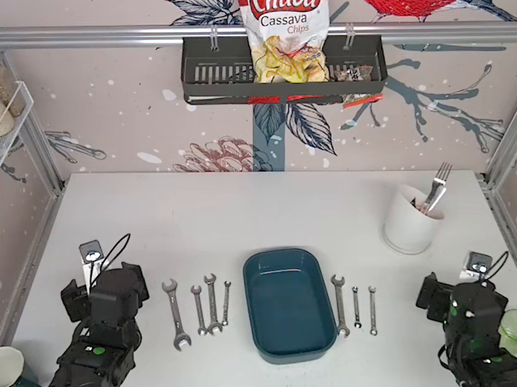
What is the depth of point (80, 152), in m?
1.22
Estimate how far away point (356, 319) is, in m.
0.97
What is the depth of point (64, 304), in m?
0.75
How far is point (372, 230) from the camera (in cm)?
113.6
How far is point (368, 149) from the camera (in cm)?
123.3
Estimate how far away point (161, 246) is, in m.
1.11
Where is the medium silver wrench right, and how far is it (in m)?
(337, 282), 1.033 m
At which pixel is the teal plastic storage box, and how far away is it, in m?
(288, 294), 1.003 m
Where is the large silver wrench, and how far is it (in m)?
(182, 339), 0.940 m
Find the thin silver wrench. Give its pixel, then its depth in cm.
(226, 321), 97.2 cm
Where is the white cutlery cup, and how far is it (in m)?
(405, 232), 1.042 m
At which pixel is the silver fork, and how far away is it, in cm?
(440, 181), 105.4 cm
